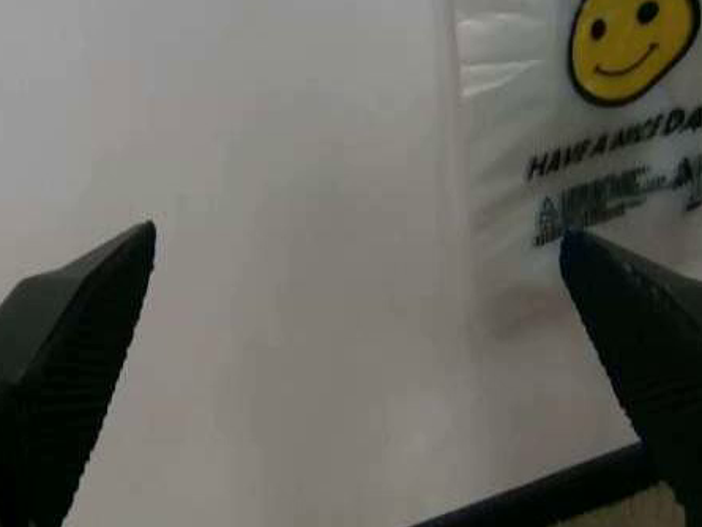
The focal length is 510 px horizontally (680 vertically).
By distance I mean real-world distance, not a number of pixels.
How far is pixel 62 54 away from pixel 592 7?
440 mm

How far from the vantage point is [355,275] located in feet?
1.60

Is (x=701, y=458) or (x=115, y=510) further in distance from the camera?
(x=115, y=510)

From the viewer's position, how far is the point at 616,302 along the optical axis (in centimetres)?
10.7

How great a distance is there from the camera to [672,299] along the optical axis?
0.311 feet

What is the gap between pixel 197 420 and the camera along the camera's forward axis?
1.625 feet

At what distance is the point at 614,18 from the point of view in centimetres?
45.8

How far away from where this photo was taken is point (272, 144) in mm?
438

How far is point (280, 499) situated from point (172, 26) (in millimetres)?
364

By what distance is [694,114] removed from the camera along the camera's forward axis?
1.610 feet

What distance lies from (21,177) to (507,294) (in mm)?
438

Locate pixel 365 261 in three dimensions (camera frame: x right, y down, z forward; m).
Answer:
(0.012, -0.002, 0.486)

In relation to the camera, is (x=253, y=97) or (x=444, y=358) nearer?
(x=253, y=97)

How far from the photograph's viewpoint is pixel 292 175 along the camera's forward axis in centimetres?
45.0

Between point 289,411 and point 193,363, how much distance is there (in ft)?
0.34

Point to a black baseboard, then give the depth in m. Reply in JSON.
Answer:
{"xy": [507, 512], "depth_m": 0.601}

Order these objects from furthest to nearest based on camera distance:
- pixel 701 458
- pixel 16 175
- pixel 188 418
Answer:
pixel 188 418 > pixel 16 175 > pixel 701 458

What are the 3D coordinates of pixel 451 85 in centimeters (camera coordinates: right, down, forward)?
(8.7, -11.6, 45.1)
